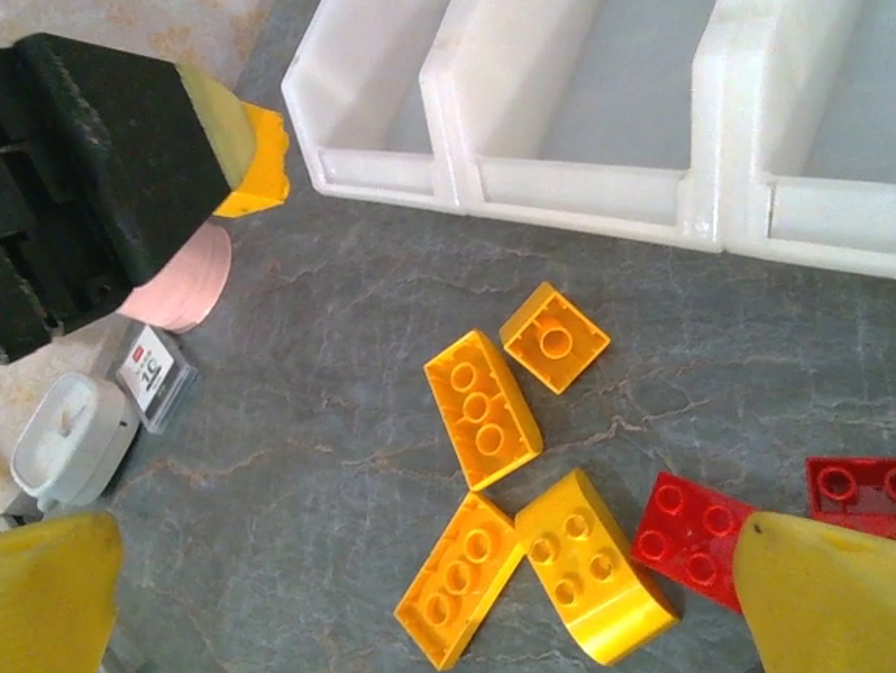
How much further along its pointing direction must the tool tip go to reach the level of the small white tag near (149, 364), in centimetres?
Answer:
33.1 cm
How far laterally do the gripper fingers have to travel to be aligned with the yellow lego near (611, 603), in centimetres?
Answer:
6.2 cm to the right
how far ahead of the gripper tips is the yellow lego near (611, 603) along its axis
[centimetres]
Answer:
7.4 cm
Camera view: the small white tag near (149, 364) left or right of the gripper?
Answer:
Left
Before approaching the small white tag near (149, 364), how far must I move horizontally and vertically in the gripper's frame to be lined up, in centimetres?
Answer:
21.3 cm to the left, 16.5 cm down
